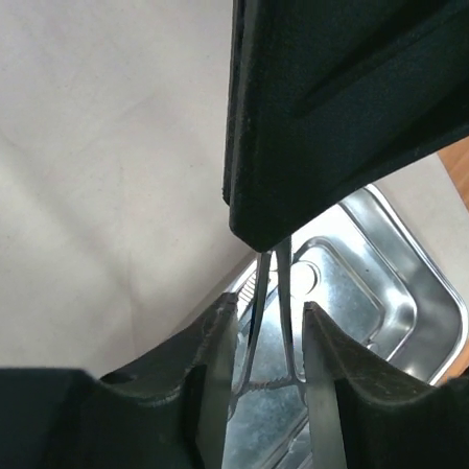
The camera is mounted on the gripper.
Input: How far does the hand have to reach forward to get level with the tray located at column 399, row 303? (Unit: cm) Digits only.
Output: 9.7
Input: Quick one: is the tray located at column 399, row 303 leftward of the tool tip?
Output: No.
